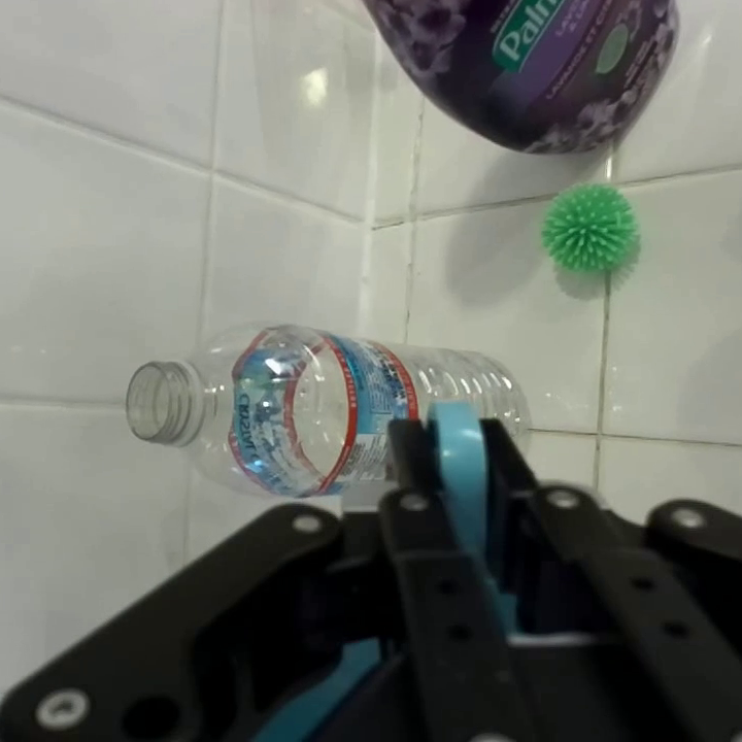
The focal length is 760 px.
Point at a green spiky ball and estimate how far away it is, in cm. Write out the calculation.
Location: (592, 235)
Endpoints: (585, 184), (593, 271)
Size in pixels = √((593 - 585)² + (271 - 184)²) = 87 px
Physical size ≈ 3.7 cm
Depth = focal length × physical size / size in pixels = 760 × 3.7 / 87 = 32.3 cm
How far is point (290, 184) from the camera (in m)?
0.398
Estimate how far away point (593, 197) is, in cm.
31.7
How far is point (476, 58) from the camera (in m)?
0.271
